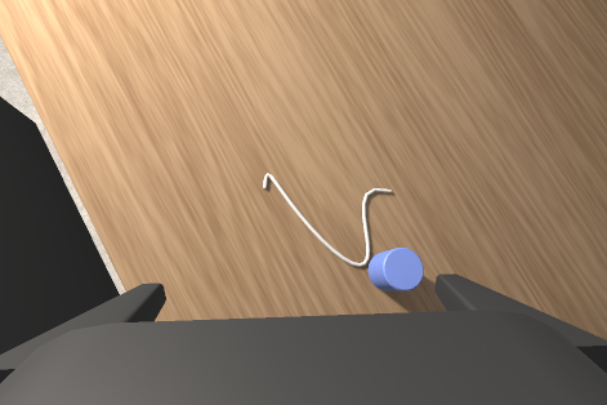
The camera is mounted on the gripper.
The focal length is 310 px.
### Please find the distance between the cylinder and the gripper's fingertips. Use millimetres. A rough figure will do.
214

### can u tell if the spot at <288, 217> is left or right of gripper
left

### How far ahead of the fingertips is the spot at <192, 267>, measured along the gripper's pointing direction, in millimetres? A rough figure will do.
186

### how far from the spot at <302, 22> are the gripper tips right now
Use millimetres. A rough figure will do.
407

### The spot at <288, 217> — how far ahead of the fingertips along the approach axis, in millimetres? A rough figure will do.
228

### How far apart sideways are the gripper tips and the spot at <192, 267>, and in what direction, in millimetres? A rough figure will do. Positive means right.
-113

